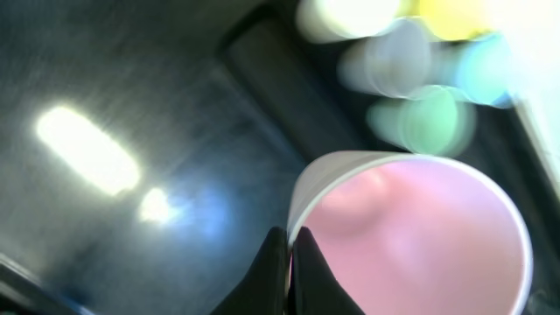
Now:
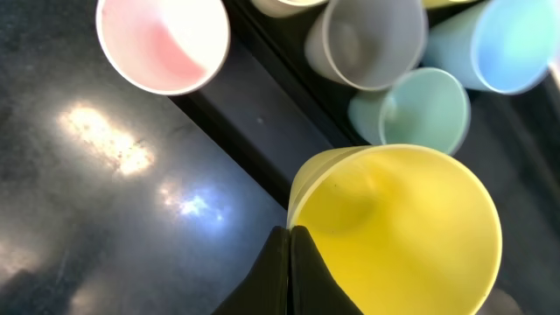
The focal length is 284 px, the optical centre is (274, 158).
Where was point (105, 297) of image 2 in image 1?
[161, 267]
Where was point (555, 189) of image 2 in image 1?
[505, 177]
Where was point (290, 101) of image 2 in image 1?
[312, 105]
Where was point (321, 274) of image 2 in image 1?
on the gripper
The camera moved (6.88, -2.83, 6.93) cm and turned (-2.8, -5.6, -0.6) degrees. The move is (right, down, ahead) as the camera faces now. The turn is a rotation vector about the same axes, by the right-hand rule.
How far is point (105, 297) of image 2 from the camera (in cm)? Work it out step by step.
Same point in image 1: (161, 267)
Lens distortion: small
Corrected for the turn = (161, 267) rotated by (2.8, 5.6, 0.6) degrees = (193, 247)
Disparity in x = 193 - 105 = 88 px
Pixels from centre = 193 - 274 = -81 px
Depth = (focal length * move right - pixels from centre * move ahead) / disparity = (284 * 6.88 - (-81) * 6.93) / 88 = (1953.92 - (-561.33)) / 88 = 2515.25 / 88 = 28.6 cm
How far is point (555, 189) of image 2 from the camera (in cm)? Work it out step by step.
Same point in image 1: (505, 177)
Lens distortion: small
Corrected for the turn = (505, 177) rotated by (2.8, 5.6, 0.6) degrees = (554, 167)
Disparity in y = 167 - 189 = -22 px
Pixels from centre = 167 - 158 = 9 px
Depth = (focal length * move down - pixels from centre * move ahead) / disparity = (284 * (-2.83) - 9 * 6.93) / (-22) = (-803.72 - 62.37) / (-22) = -866.09 / (-22) = 39.4 cm
